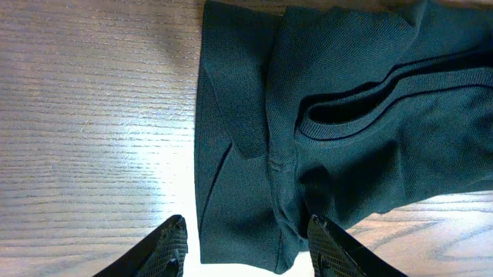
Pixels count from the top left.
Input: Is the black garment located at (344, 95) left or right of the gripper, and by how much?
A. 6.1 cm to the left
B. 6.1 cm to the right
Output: B
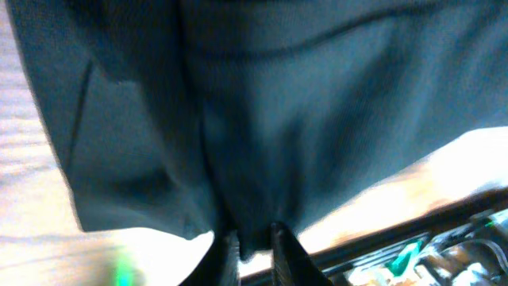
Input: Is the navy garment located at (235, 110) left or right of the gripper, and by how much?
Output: 1.0 cm to the left
